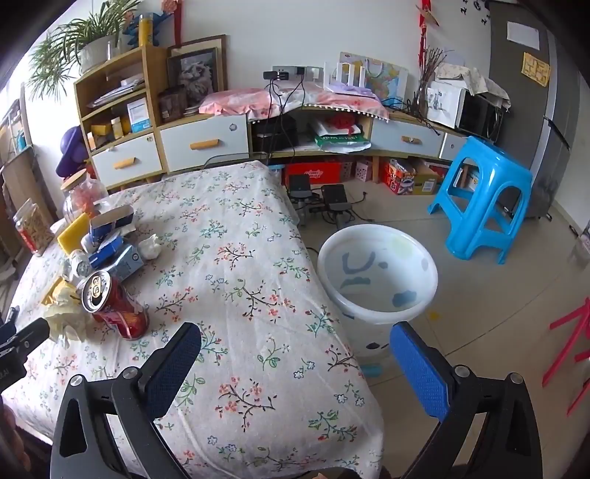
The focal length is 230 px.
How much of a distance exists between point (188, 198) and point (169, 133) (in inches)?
21.71

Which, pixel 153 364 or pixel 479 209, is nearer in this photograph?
pixel 153 364

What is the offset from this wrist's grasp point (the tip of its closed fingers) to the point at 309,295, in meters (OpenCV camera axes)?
(0.014, 0.005, 0.136)

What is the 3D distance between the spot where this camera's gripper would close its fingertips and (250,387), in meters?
0.111

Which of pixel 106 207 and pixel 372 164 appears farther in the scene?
pixel 372 164

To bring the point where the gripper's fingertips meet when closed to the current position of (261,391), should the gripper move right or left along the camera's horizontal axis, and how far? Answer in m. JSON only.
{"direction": "left", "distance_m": 0.033}

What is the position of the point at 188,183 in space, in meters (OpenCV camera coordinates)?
(-0.251, -0.178, 0.470)

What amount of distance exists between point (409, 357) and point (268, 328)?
6.76 inches

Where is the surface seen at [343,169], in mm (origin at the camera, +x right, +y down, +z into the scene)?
(246, -470, 1102)

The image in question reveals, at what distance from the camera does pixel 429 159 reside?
108.8 cm

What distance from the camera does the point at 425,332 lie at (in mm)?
552

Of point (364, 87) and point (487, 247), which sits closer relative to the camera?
point (487, 247)

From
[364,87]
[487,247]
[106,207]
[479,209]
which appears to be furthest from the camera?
[364,87]

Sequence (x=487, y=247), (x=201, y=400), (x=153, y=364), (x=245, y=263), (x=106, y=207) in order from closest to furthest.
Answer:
(x=153, y=364)
(x=201, y=400)
(x=245, y=263)
(x=106, y=207)
(x=487, y=247)

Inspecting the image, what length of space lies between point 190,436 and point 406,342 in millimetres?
201

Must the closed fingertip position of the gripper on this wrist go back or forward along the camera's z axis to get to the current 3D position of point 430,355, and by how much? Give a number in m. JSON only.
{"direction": "back", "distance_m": 0.054}

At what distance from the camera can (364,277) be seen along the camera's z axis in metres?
0.461

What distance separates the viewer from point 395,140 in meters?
0.925

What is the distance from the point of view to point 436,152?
0.993 metres

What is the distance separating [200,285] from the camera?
0.276 metres

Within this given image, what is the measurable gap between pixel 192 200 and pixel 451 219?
934mm

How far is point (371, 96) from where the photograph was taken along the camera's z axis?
0.819 m

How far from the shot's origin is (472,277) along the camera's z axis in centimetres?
69.2

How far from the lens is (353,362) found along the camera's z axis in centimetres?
20.8

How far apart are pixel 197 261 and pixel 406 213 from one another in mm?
956

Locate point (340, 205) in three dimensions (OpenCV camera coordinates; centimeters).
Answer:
(15.7, -19.4, 78.8)

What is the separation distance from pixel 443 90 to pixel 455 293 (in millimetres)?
1108
